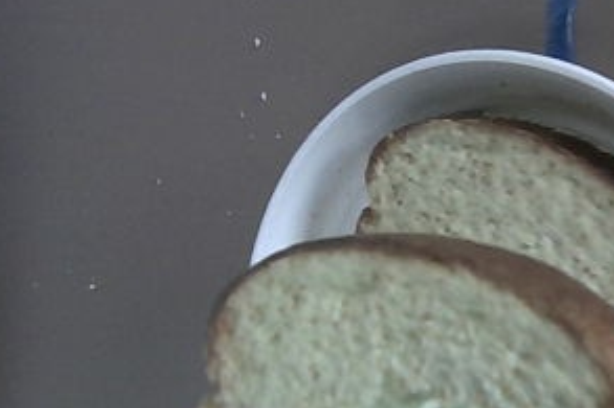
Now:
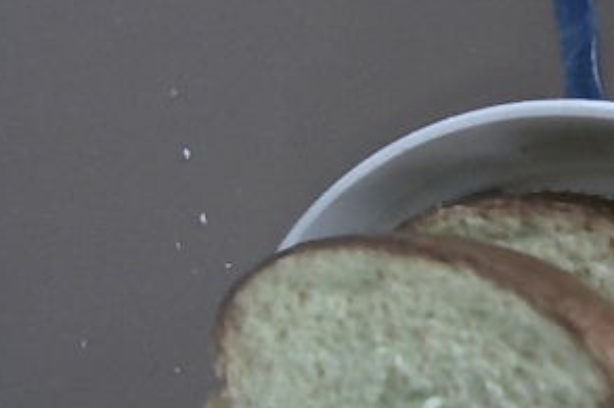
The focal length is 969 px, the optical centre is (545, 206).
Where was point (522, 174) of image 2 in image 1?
[498, 103]
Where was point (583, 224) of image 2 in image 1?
[532, 148]
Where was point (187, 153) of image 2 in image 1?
[257, 42]
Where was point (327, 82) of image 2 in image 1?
[371, 4]
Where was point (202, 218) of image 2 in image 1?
[262, 96]
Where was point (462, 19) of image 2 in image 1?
out of view
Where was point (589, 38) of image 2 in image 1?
[568, 5]
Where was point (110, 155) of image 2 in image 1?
[196, 34]
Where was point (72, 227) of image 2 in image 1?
[160, 86]
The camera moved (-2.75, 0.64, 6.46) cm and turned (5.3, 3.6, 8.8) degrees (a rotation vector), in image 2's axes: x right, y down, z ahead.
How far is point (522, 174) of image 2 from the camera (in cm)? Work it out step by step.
In image 1: (498, 103)
Lens distortion: small
Without the rotation = (498, 103) rotated by (-5.3, -3.6, -8.8) degrees = (429, 205)
Shift in x = 429 - 522 = -93 px
Pixels from centre = 429 - 545 = -116 px
Depth = (focal length × move right - pixels from centre × move ahead) / shift = (969 × (-2.75) - (-116) × 6.46) / (-93) = (-2664.75 - (-749.36)) / (-93) = -1915.39 / (-93) = 20.6 cm
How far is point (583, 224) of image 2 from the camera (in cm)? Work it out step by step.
In image 1: (532, 148)
Lens distortion: small
Without the rotation = (532, 148) rotated by (-5.3, -3.6, -8.8) degrees = (469, 245)
Shift in x = 469 - 583 = -114 px
Pixels from centre = 469 - 545 = -76 px
Depth = (focal length × move right - pixels from centre × move ahead) / shift = (969 × (-2.75) - (-76) × 6.46) / (-114) = (-2664.75 - (-490.96)) / (-114) = -2173.79 / (-114) = 19.1 cm
